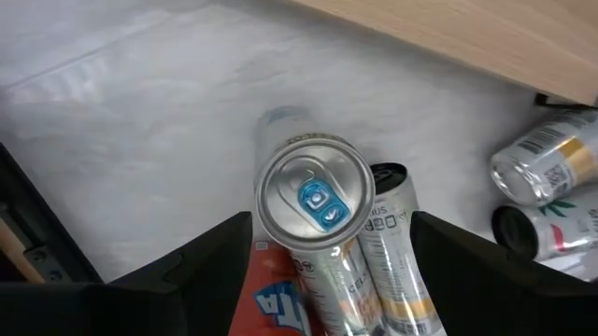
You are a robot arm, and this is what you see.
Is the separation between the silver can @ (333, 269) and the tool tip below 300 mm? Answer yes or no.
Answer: yes
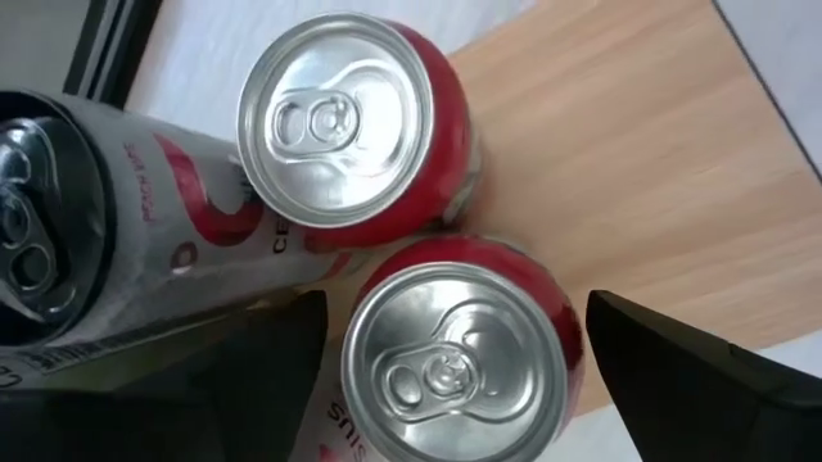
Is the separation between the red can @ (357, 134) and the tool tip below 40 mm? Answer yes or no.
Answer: no
